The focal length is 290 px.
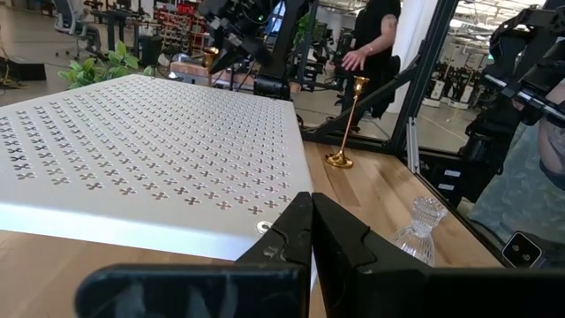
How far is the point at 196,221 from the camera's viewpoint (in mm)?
124

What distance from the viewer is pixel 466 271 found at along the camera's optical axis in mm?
36

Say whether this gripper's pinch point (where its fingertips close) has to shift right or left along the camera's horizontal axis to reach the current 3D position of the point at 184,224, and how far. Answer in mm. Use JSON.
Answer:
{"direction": "left", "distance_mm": 52}

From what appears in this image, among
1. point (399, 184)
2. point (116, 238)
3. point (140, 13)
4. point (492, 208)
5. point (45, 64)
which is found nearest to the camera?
point (116, 238)

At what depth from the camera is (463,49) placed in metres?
3.366

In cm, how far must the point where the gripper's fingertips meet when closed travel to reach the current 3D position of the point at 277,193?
5.0

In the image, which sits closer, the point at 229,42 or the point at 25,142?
the point at 25,142

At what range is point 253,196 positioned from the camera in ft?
0.490

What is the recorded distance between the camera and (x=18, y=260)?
0.253 metres

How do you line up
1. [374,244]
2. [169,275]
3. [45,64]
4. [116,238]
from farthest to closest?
[45,64] > [116,238] > [374,244] > [169,275]

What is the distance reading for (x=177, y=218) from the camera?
4.81 inches

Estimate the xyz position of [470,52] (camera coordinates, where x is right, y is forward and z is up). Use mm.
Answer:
(2199, 3355, 1295)

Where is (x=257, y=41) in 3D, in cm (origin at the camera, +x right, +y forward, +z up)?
(-5.1, 53.5, 22.5)

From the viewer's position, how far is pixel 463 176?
77.6 centimetres

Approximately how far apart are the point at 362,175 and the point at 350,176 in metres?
0.028

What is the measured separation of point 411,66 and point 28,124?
2.427ft

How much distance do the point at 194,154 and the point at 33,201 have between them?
8.2cm

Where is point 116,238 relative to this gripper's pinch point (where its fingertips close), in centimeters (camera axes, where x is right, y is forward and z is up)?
(-7.8, 0.5, -1.2)

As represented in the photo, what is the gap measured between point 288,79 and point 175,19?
3.065m

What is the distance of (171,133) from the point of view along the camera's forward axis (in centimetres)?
19.6

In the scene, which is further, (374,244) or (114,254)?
(114,254)

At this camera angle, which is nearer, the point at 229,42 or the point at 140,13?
the point at 229,42

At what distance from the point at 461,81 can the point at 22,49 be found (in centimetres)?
494.8

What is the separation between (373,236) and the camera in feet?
0.234

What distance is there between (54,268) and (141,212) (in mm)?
209

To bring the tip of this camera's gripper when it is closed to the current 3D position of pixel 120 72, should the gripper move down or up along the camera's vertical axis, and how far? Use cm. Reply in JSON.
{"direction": "up", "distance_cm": 16.6}

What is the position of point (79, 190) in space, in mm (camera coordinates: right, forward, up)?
(-87, 120, -12)
